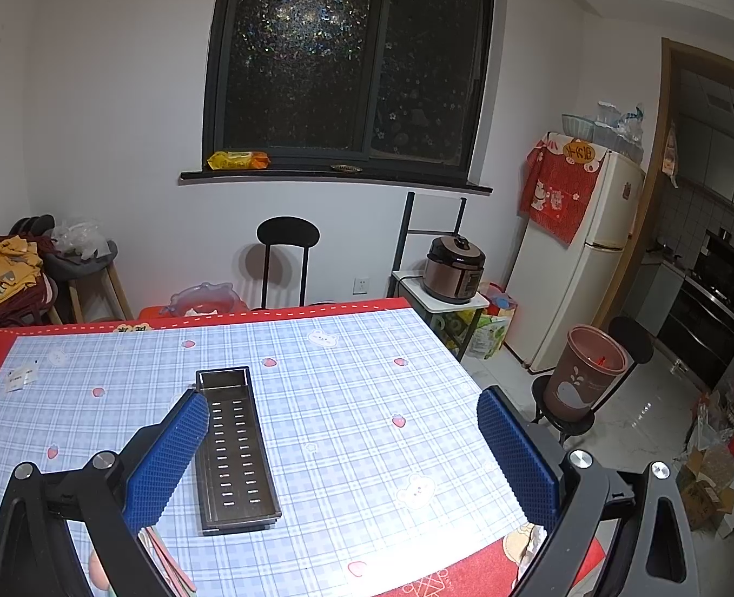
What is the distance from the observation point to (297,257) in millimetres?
1517

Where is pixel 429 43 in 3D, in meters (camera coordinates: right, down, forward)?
(0.346, -1.282, 1.303)

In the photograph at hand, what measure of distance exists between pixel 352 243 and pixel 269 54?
0.98m

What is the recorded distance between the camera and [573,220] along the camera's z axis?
148.6 cm

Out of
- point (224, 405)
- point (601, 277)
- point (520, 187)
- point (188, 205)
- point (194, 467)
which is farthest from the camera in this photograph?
point (520, 187)

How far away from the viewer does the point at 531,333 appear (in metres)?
1.85

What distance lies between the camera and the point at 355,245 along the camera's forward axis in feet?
5.33

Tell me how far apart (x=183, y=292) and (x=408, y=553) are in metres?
1.35

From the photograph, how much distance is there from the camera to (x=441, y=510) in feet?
1.35

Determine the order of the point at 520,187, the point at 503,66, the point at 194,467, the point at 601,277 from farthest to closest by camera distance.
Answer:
the point at 520,187, the point at 601,277, the point at 503,66, the point at 194,467

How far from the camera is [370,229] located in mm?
1608

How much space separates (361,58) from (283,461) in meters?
1.56

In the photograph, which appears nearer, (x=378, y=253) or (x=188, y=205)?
(x=188, y=205)

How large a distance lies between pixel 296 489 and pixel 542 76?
2.22m

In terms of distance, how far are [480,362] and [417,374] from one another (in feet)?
4.61

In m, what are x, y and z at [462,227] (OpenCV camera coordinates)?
(0.552, -0.405, 1.826)

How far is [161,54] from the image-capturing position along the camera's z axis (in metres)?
0.82

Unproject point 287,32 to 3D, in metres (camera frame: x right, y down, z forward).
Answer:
(-0.310, -1.131, 1.048)

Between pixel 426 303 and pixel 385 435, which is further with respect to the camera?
pixel 426 303

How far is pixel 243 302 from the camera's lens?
141.2cm

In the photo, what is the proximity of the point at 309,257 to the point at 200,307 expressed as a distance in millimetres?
558

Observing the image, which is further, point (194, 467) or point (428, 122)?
point (428, 122)

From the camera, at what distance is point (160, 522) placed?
1.007 ft
